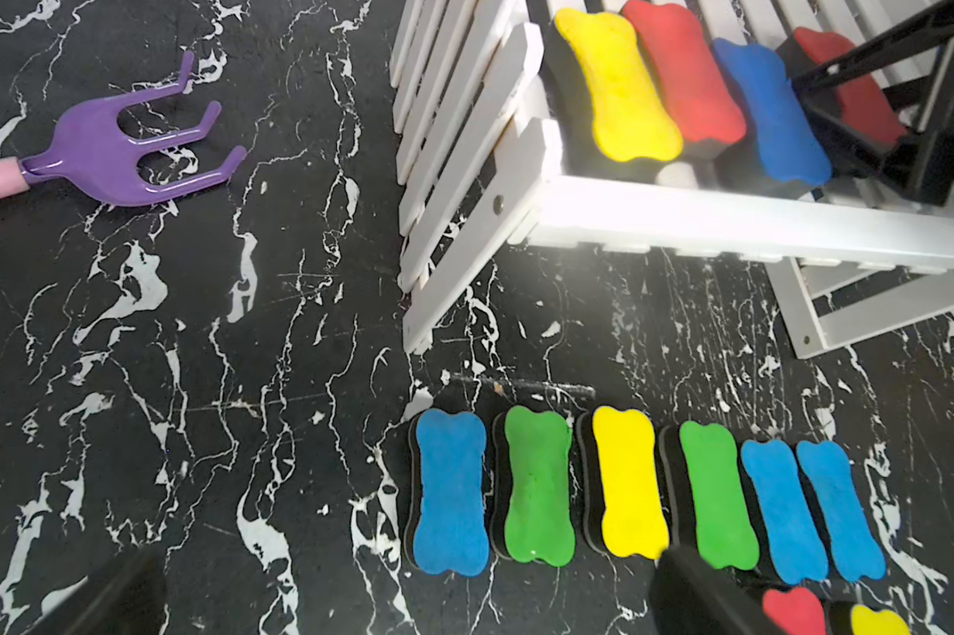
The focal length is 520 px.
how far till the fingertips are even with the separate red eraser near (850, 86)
Approximately 17.8 cm
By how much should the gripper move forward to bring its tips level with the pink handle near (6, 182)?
Approximately 19.8 cm
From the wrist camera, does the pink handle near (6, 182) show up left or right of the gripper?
Left
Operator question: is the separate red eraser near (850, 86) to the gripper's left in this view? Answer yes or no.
No
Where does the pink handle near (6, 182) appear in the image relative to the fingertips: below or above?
Above
